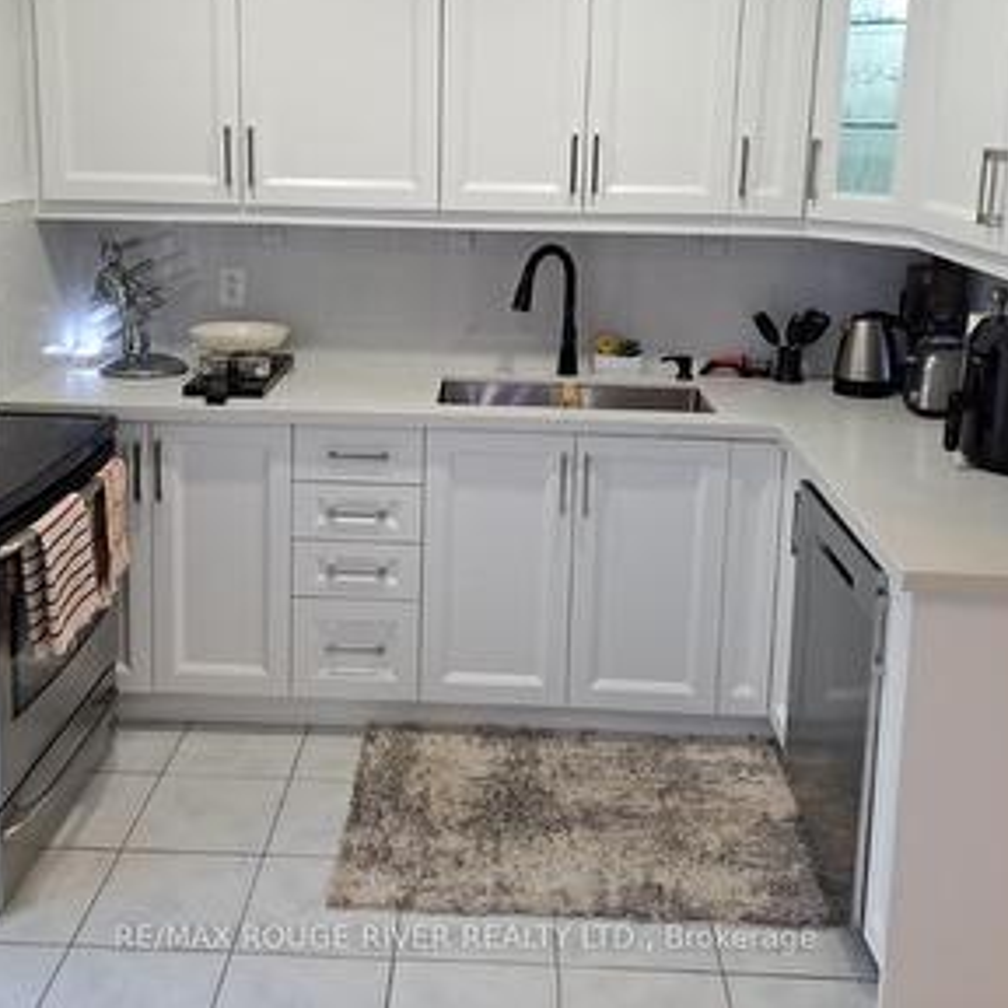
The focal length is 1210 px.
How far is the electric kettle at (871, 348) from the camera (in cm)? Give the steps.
Opposite edges: (868, 310), (868, 397)
True size ≈ 23.9 cm
Apparent size = 397 - 310 = 87 px
Depth = focal length * true size / apparent size = 1210 * 23.9 / 87 = 332.4 cm
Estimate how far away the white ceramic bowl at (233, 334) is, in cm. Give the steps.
Opposite edges: (188, 337), (291, 334)
True size ≈ 28.7 cm
Apparent size = sqrt((291 - 188)^2 + (337 - 334)^2) = 103 px
Depth = focal length * true size / apparent size = 1210 * 28.7 / 103 = 337.2 cm
